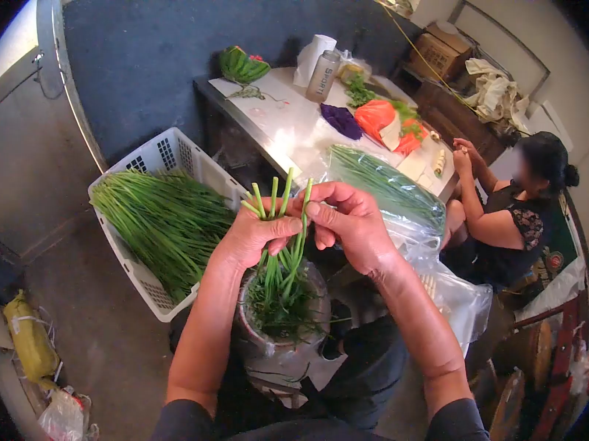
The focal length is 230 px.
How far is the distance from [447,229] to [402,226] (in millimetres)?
391

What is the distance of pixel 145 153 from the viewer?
1.797ft

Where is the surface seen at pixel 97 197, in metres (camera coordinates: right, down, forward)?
(-0.506, -0.065, 0.414)

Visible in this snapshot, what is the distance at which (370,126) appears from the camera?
24.84 inches

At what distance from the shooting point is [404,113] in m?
0.784

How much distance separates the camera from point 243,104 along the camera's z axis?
588 millimetres

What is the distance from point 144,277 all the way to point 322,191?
0.433 metres

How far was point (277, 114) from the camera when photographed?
0.584m

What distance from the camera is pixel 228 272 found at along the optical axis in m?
0.285

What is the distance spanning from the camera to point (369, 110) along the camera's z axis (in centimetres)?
63.0

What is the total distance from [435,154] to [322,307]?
71.0 centimetres

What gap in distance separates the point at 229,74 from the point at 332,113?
1.165 ft

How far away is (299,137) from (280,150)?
0.271 ft

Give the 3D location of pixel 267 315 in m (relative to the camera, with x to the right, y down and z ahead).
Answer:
(-0.074, 0.267, 0.591)

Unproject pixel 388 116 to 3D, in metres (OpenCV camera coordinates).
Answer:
(0.315, -0.352, 0.653)

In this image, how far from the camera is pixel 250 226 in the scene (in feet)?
0.879

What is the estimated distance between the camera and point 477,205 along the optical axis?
0.632 meters

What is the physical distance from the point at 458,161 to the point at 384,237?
0.728 metres

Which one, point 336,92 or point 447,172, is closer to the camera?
point 447,172
